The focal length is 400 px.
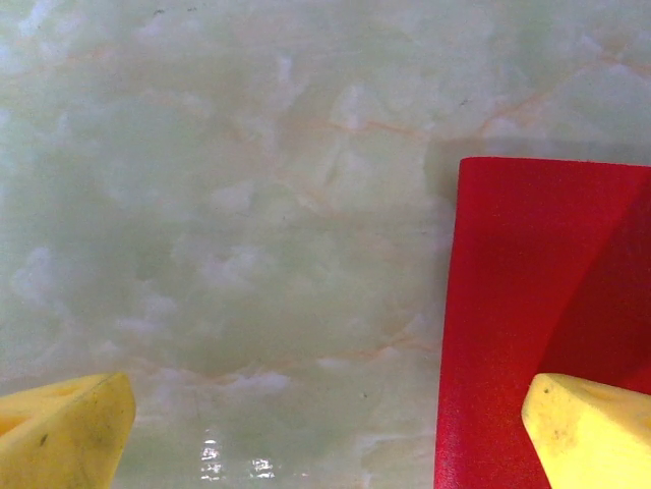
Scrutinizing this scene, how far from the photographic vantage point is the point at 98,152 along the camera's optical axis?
104 mm

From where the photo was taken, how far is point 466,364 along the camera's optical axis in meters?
0.094

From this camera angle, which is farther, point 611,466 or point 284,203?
point 284,203

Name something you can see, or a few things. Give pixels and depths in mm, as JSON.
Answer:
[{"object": "card holder", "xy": [549, 295], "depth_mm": 92}]

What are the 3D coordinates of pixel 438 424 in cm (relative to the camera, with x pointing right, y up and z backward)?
(2.8, -4.5, -10.0)

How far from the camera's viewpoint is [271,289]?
0.104 m

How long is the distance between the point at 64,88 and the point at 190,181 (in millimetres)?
41

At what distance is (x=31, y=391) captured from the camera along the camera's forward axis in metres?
0.079

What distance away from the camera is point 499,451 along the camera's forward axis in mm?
95

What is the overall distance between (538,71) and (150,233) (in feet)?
0.365

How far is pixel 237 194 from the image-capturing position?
0.104 metres

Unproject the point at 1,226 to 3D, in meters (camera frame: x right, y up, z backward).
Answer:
(-0.084, 0.005, -0.103)

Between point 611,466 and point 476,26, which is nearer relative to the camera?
point 611,466

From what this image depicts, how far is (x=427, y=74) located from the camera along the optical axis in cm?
10.5

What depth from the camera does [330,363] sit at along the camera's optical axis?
0.341 ft

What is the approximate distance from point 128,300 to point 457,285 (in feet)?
0.272

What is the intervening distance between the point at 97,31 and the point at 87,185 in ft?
0.134

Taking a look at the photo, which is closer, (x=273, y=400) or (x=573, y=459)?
(x=573, y=459)
